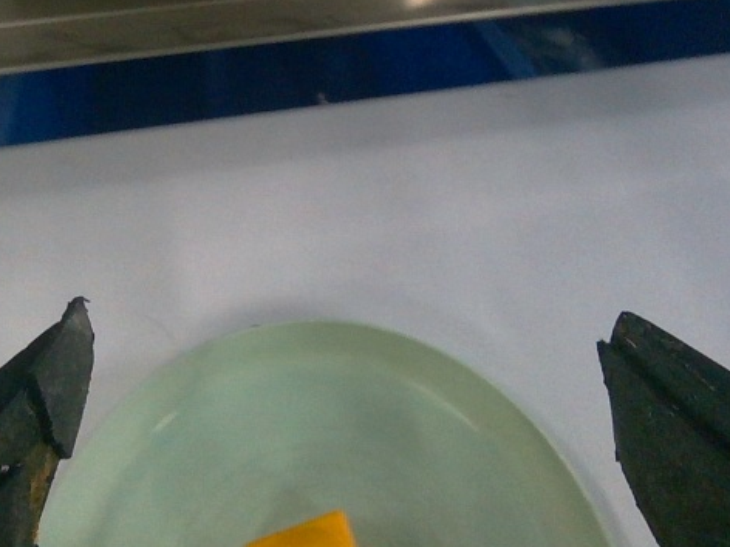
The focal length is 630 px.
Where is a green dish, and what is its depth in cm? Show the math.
Position in the image: (276, 427)
Edge pixels: (88, 442), (546, 442)
Apparent span = 546 − 88 = 458 px
Actual span ≈ 15.1 cm
Distance from the camera = focal length × actual span / apparent span = 630 × 15.1 / 458 = 20.8 cm
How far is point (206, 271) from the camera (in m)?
0.257
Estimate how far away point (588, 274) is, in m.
0.262
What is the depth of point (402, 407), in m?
0.224
